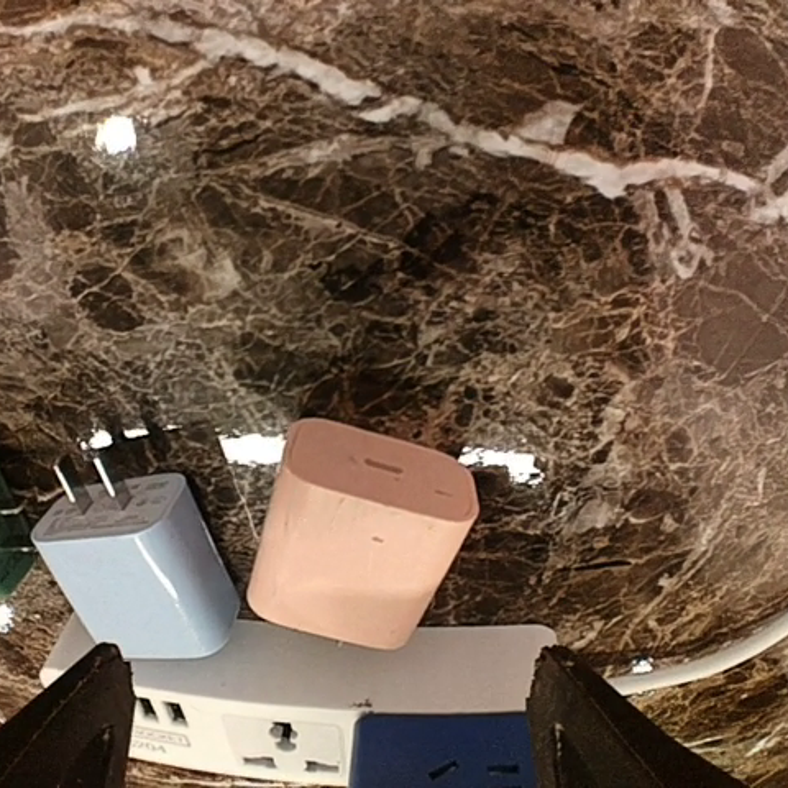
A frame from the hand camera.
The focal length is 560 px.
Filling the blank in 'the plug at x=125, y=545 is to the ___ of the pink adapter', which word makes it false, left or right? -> Right.
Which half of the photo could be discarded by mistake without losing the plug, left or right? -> Right.
